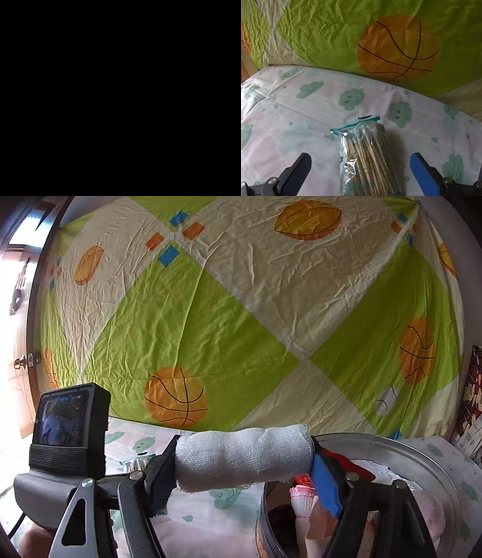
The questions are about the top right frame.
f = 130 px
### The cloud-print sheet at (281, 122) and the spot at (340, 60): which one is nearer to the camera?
the cloud-print sheet at (281, 122)

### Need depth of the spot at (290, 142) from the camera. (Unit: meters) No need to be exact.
approx. 0.15 m

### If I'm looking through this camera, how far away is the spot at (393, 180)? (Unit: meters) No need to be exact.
approx. 0.11 m

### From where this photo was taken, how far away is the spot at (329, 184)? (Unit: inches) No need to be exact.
approx. 4 in

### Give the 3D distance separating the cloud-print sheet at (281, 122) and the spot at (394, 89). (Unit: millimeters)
approx. 222 mm

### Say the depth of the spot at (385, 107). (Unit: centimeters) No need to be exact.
approx. 22 cm

